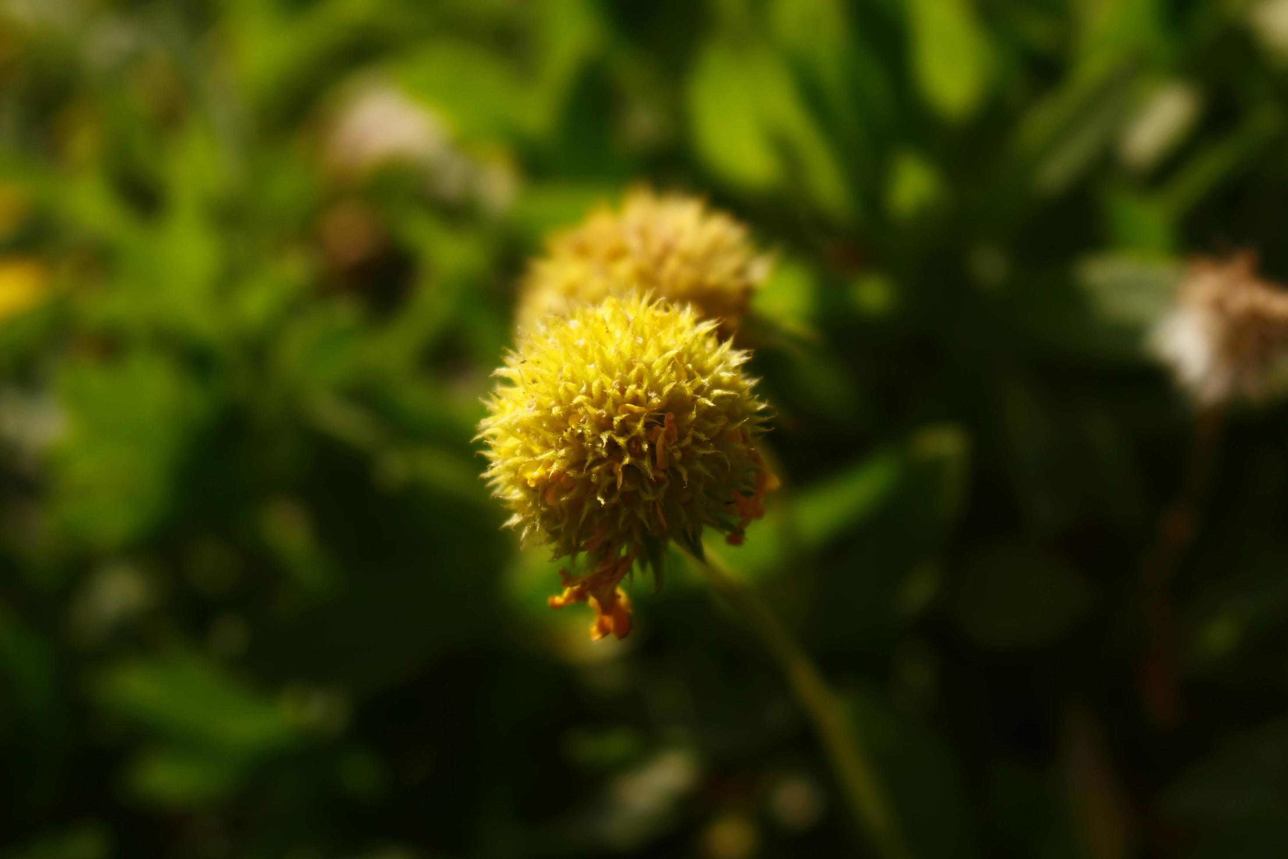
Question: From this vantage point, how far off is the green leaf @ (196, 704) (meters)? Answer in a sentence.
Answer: From the viewpoint of this photo, the green leaf @ (196, 704) is 0.200 meters away.

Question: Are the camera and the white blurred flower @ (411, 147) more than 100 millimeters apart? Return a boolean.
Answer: true

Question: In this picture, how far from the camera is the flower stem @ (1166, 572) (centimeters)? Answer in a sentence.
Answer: The flower stem @ (1166, 572) appears at a camera distance of 18.4 centimeters.

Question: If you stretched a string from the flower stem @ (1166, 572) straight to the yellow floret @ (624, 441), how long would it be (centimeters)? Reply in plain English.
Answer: Straight-line distance, the flower stem @ (1166, 572) to the yellow floret @ (624, 441): 8.1 centimeters.

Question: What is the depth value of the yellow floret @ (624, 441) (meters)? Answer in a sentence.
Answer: In camera coordinates, the yellow floret @ (624, 441) has a depth of 0.130 meters.

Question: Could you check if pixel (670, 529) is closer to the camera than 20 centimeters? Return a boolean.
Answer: true

